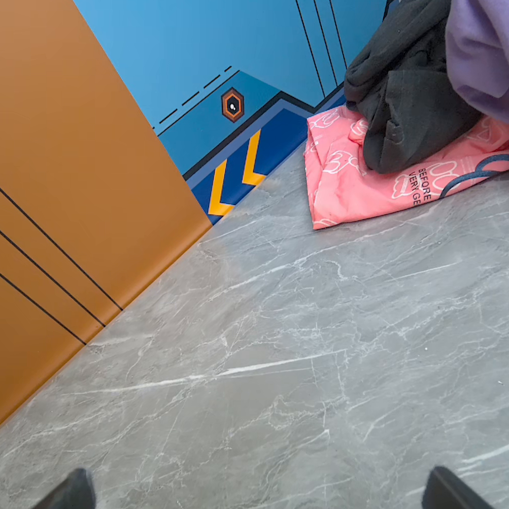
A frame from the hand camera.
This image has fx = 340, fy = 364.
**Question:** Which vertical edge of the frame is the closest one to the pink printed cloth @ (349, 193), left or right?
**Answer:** right

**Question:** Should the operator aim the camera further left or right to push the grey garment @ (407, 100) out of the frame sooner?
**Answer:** left

